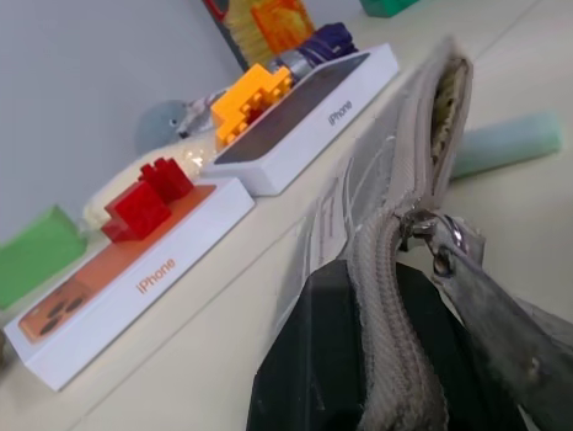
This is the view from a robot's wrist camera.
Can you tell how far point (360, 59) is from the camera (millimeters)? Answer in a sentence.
Relative to the camera, point (360, 59) sits at a depth of 414 mm.
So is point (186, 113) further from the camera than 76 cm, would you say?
Nope.
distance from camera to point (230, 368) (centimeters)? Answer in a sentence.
Seen from the camera, point (230, 368) lies at a depth of 21.5 cm.
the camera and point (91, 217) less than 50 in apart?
Yep.
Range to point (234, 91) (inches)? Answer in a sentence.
Seen from the camera, point (234, 91) lies at a depth of 17.1 in.
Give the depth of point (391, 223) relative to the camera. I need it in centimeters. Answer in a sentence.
The depth of point (391, 223) is 8.2 cm.
